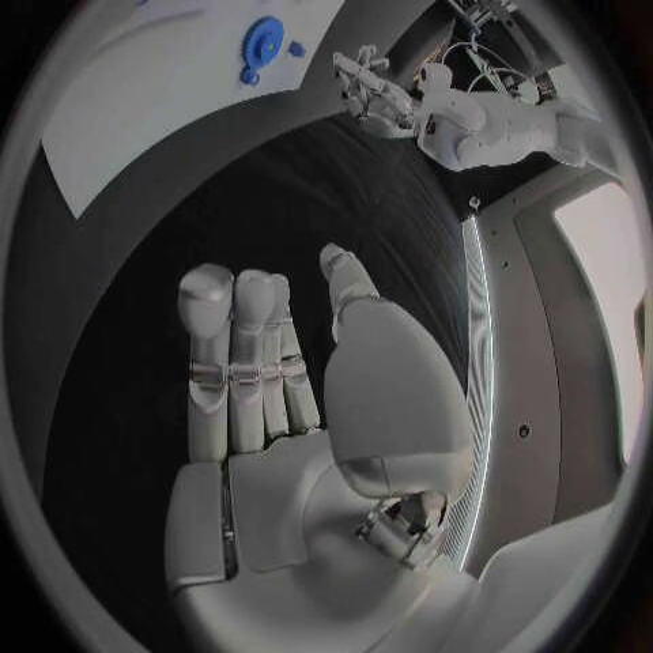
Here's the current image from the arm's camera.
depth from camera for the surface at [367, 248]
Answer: 82.7 centimeters or so.
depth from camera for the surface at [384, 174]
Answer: 113.6 centimeters or so.
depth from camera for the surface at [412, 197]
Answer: 129.7 centimeters or so.
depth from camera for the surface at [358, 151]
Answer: 104.5 centimeters or so.
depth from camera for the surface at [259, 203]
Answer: 60.5 centimeters or so.
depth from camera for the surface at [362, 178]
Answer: 97.1 centimeters or so.
